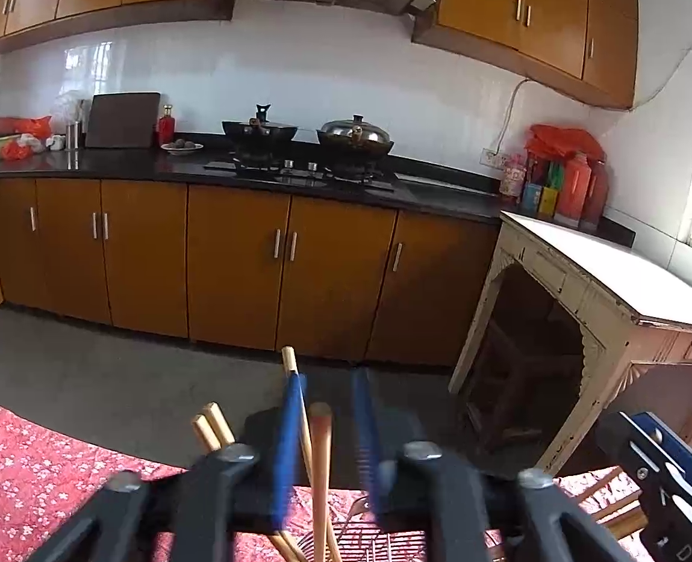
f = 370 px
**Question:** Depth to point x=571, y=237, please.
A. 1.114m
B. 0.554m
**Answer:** A.

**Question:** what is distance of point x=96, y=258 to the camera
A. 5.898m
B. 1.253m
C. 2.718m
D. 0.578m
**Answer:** B.

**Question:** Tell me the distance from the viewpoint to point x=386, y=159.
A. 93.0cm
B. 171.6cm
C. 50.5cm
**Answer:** B.

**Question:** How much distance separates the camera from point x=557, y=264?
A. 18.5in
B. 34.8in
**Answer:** B.

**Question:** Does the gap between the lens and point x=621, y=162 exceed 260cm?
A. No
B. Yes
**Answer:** A.

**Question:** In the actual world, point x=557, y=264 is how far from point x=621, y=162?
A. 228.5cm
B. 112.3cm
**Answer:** B.

